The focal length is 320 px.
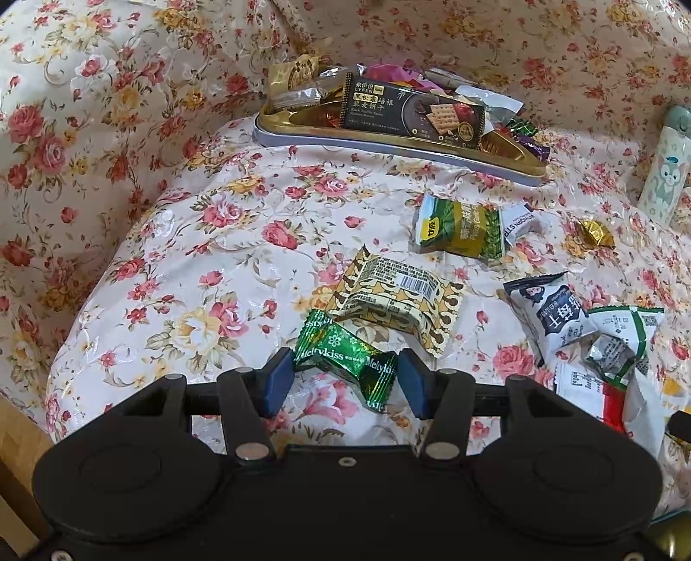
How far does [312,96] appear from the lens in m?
0.276

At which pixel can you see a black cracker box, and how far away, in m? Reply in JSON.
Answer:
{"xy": [412, 115], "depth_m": 0.267}

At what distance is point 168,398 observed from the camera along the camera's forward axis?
0.077 m

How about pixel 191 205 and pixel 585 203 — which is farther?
pixel 585 203

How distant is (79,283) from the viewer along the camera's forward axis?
20.8cm

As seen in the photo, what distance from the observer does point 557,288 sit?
0.580 feet

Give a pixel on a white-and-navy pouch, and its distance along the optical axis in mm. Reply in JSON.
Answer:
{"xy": [546, 315], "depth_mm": 171}

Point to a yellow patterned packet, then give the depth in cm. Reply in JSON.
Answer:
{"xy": [395, 302], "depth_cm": 17.3}

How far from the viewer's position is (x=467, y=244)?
21.8cm

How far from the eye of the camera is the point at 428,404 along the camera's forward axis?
0.098m

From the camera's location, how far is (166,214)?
0.224m

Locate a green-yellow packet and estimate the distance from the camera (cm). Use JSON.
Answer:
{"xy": [460, 227], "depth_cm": 21.3}

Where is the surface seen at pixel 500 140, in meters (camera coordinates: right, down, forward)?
(0.154, -0.143, 0.280)

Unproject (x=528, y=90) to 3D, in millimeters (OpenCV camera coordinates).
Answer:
(259, -275, 352)

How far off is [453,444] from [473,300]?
155 millimetres

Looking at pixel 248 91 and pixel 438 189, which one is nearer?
pixel 438 189

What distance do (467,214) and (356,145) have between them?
125 millimetres

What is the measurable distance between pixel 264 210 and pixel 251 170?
6.1 cm

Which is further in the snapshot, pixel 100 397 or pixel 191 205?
pixel 191 205

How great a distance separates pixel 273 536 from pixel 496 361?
0.170 m

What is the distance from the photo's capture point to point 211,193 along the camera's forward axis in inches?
9.16
